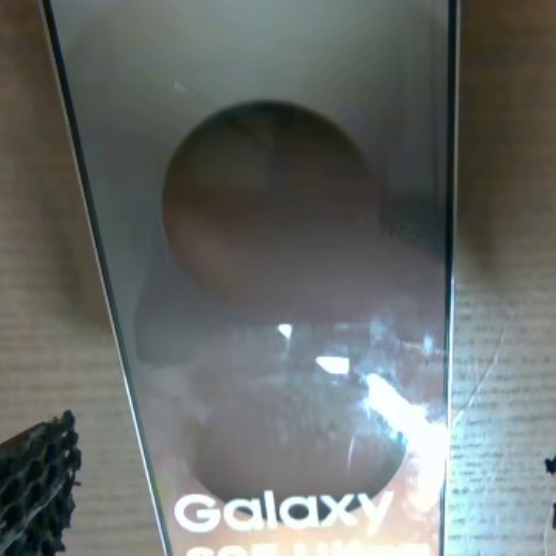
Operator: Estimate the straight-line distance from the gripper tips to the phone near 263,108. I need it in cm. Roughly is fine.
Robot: 7 cm
